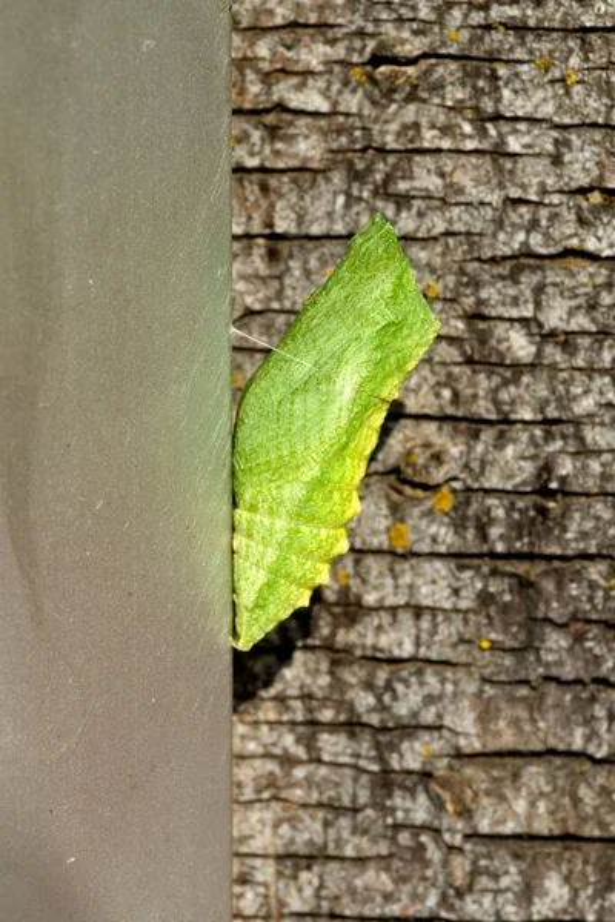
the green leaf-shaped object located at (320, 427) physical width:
0.9 centimetres
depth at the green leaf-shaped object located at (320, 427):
10.8 centimetres
